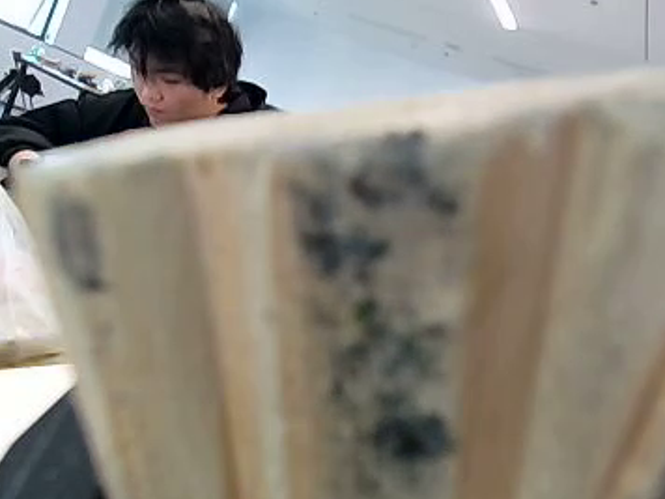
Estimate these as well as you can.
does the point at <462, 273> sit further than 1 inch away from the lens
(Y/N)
Y

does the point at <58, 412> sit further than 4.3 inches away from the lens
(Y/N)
N

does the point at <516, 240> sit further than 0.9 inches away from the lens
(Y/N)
Y

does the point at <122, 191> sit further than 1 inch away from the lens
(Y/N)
Y

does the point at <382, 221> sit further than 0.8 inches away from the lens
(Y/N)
Y

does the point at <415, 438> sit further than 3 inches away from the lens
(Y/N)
N

